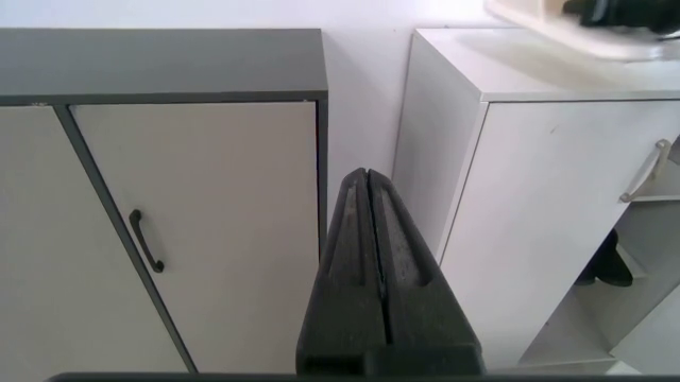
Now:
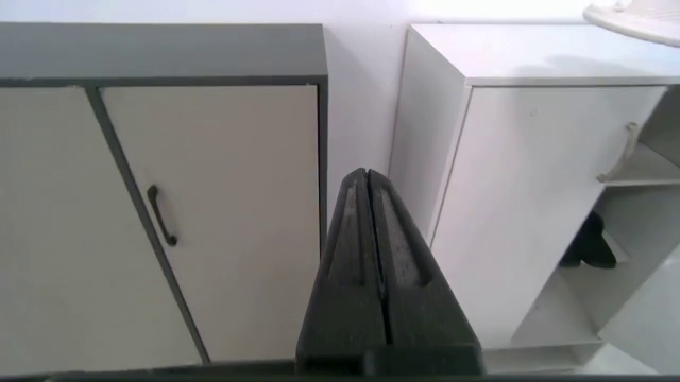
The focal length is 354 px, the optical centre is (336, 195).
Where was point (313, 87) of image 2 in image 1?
[312, 103]
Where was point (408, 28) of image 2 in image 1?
[413, 32]
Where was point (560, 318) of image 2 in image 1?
[571, 335]
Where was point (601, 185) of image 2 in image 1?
[626, 204]
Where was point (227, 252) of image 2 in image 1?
[219, 276]
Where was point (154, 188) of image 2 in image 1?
[137, 212]
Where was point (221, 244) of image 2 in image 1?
[212, 269]
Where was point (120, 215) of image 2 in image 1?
[101, 240]
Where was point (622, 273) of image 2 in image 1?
[639, 290]
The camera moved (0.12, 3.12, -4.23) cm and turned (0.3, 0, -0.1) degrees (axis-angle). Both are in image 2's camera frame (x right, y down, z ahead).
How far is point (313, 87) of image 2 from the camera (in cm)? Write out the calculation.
In image 1: (312, 103)
Lens distortion: small
Corrected for the turn = (312, 103) rotated by (-0.3, 0, 0.1) degrees = (312, 105)
Shift in y = 105 - 87 = 18 px
Pixels from centre = 105 - 195 = -90 px
Depth = (focal length × move down - pixels from centre × move ahead) / shift = (354 × 3.12 - (-90) × (-4.23)) / 18 = (1104.48 - 380.7) / 18 = 723.78 / 18 = 40.2 cm
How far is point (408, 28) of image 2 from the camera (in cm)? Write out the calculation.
In image 1: (413, 32)
Lens distortion: small
Corrected for the turn = (413, 32) rotated by (-0.3, 0, 0.1) degrees = (413, 34)
Shift in y = 34 - 28 = 6 px, too small to triangulate
Depth by eye ≈ 62.7 cm
